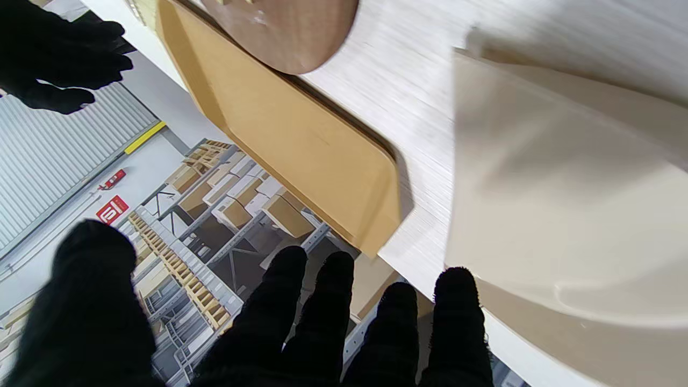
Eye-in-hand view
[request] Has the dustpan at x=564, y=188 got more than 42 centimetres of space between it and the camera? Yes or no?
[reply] no
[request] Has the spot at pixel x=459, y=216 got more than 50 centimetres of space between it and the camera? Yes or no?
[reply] no
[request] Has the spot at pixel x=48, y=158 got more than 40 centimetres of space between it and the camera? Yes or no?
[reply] yes
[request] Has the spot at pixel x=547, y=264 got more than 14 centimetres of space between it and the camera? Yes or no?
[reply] yes
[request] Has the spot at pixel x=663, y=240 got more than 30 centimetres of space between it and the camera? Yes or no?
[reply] no
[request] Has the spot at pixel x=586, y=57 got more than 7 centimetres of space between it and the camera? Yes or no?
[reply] yes
